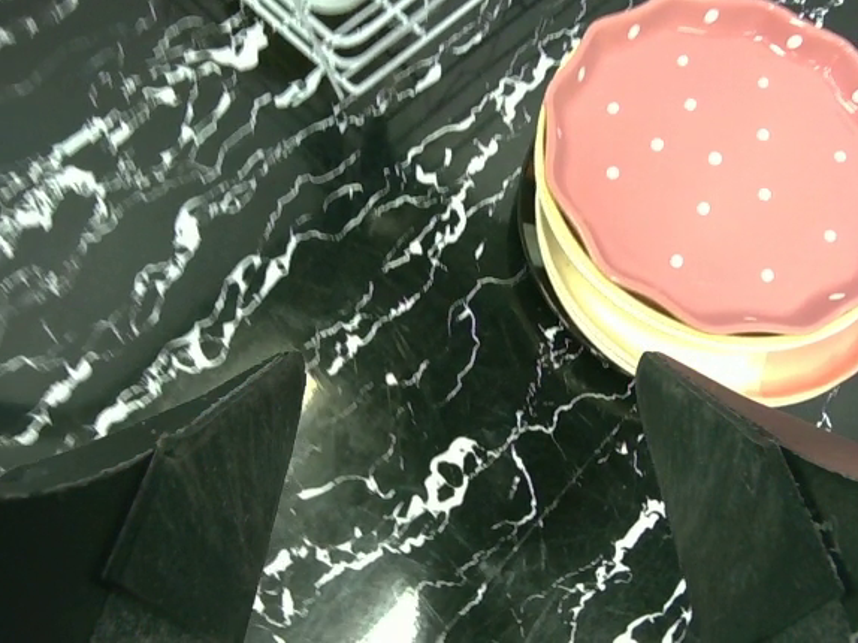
Of right or left, which half of the picture lacks the part of the wider peach plate located at column 795, row 374?

left

If the camera pans steadily, which direction, left or right, makes the pink dotted plate located at column 733, row 165 drop out of view soonest?

left

